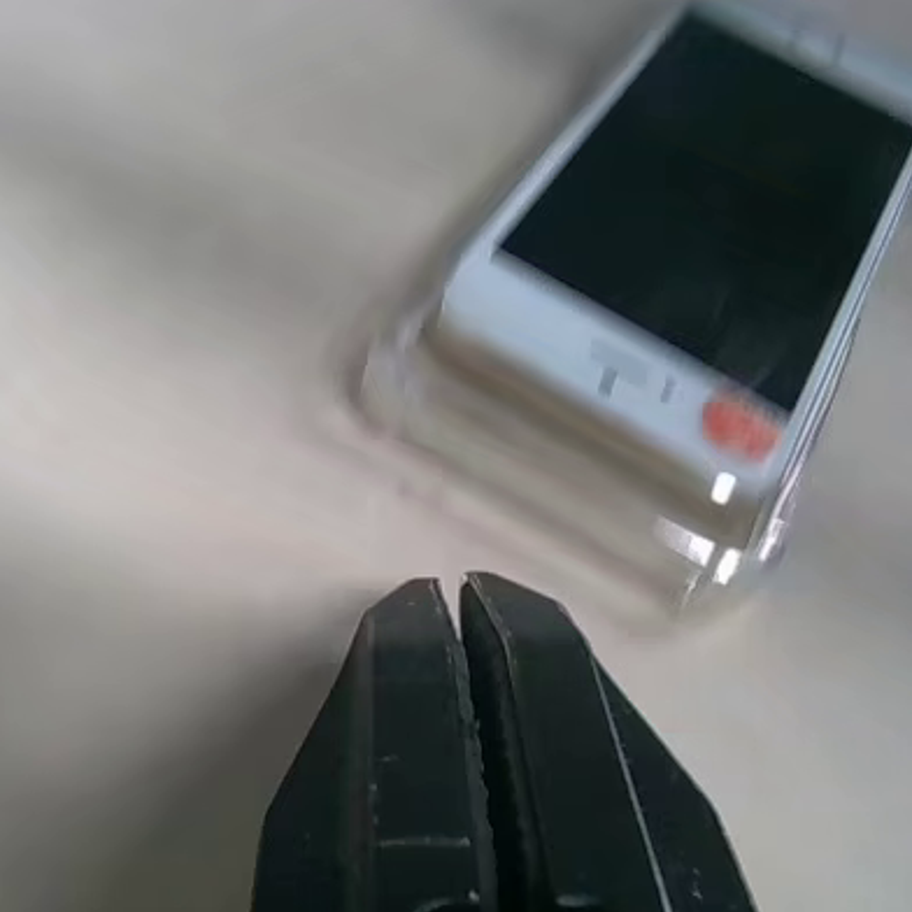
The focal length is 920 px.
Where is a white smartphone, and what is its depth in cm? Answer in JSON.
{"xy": [664, 282], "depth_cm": 13.0}
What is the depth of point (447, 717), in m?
0.07
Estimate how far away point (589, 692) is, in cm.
7.1
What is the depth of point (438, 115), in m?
0.16
